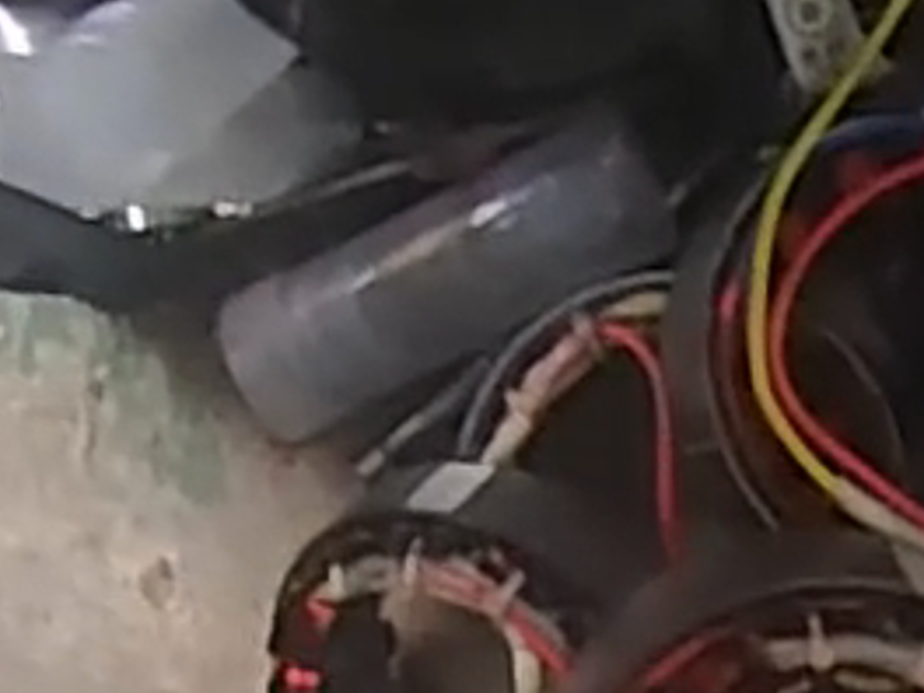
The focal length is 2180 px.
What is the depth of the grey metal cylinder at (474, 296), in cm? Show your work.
Edge pixels: (233, 385), (655, 171)
Actual size ≈ 13.0 cm
Apparent size = √((655 − 233)² + (385 − 171)²) = 473 px
Distance from the camera = focal length × actual size / apparent size = 2180 × 13.0 / 473 = 59.9 cm
